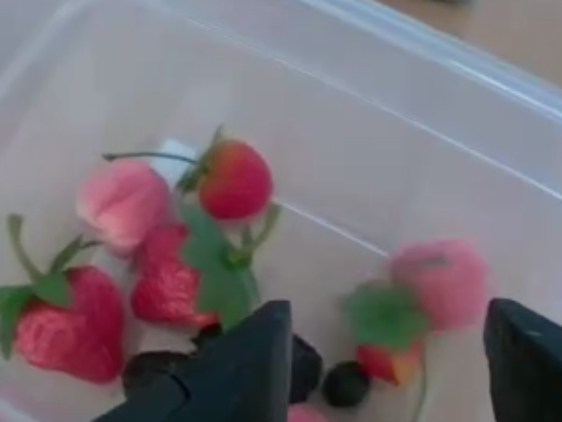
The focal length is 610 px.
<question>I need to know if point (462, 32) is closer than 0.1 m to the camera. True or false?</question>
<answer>False</answer>
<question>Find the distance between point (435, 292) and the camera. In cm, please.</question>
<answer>Approximately 18.0 cm.</answer>
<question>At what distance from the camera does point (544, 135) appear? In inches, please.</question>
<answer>Close to 5.9 in.</answer>
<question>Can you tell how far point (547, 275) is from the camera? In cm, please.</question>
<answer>Roughly 21.0 cm.</answer>
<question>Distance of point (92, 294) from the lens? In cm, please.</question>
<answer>I'd estimate 17.7 cm.</answer>
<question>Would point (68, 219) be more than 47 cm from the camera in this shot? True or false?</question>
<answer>False</answer>
